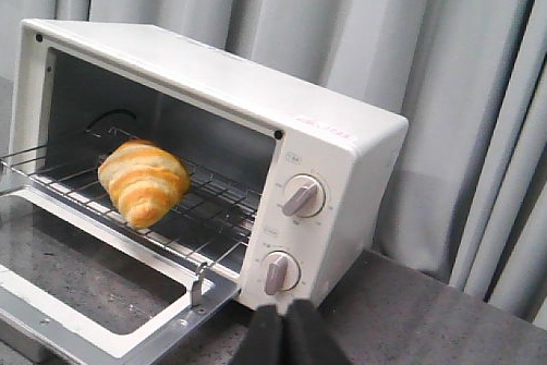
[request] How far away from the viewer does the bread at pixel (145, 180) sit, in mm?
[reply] Approximately 497mm.
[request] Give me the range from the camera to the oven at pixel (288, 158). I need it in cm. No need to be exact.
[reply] Approximately 44cm.
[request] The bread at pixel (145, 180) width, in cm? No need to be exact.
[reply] Approximately 7cm.
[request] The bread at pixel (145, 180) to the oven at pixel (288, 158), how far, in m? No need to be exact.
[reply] Approximately 0.15m.
